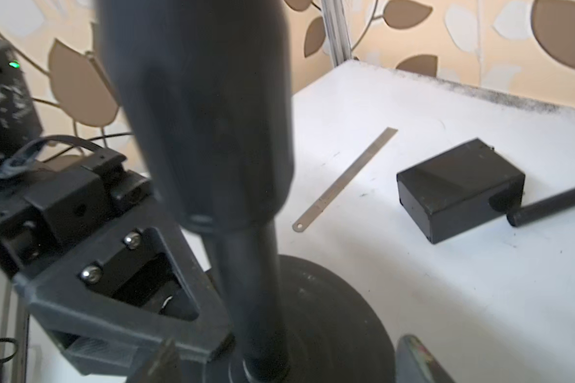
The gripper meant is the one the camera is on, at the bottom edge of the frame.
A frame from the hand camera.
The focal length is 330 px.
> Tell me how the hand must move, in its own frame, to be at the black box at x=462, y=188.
right: 0.174 m; down: 0.070 m; forward: 0.221 m
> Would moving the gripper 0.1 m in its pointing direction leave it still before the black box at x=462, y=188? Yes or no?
yes
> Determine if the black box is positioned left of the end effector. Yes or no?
no
